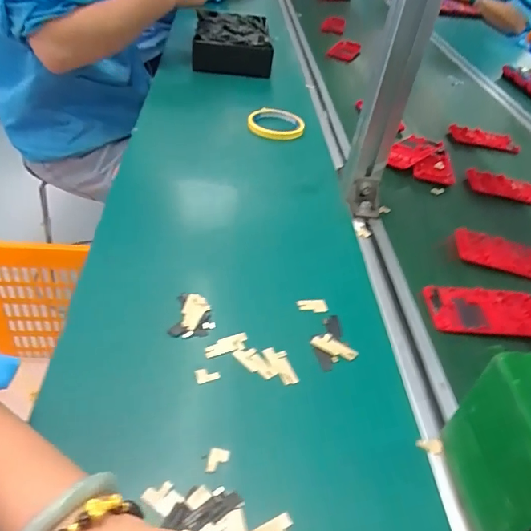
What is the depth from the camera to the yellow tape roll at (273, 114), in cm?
76.2
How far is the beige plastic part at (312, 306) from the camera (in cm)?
46.0
